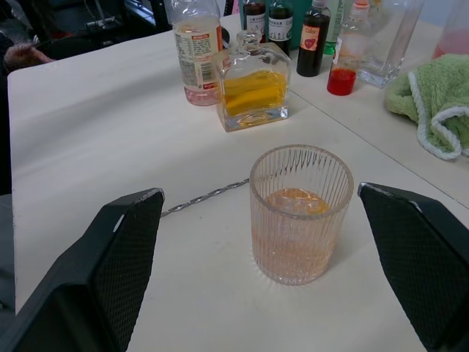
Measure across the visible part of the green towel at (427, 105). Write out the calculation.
Physical size ≈ 10.5 cm
Opposite edges: (427, 63), (427, 149)
Apparent size = 149 - 63 = 86 px
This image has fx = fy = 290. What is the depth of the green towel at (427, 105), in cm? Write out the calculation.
Depth = focal length × physical size / apparent size = 290 × 10.5 / 86 = 35.4 cm
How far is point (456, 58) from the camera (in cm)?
33.6
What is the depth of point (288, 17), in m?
0.447
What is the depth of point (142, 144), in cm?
36.6
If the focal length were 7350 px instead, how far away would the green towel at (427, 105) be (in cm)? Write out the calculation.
Depth = focal length × physical size / apparent size = 7350 × 10.5 / 86 = 897.4 cm
